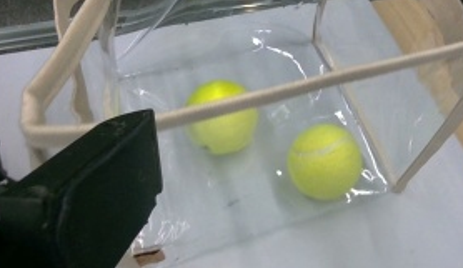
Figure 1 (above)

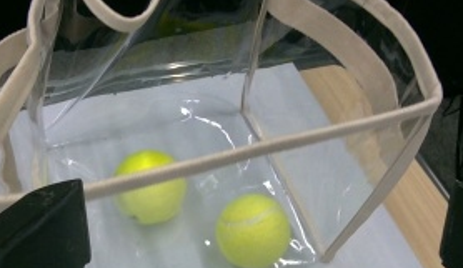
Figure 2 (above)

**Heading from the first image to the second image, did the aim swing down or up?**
up

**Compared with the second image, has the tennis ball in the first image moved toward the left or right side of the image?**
right

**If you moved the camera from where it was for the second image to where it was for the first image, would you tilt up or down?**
down

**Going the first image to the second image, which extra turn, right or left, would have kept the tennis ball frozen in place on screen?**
left

